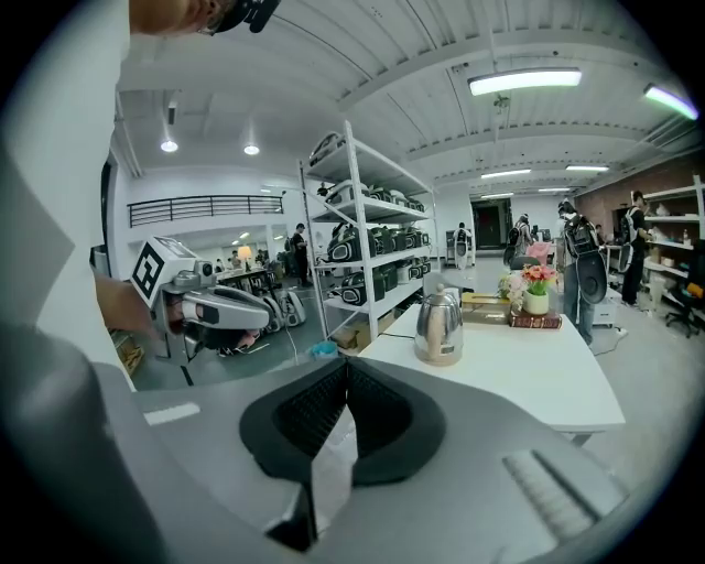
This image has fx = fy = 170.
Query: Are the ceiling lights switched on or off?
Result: Switched on
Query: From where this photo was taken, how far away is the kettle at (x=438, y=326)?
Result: Roughly 0.43 meters from the viewpoint.
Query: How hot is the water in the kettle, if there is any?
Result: Can't tell from the photo
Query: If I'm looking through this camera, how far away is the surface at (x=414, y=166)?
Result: The depth is 3.40 meters.
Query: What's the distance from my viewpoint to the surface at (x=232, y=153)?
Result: It's about 4.07 meters away.
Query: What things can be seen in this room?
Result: There is a white table with a metal kettle and a vase of flowers, a white shelving rack holding equipment, a second gripper device, and several people in the background.
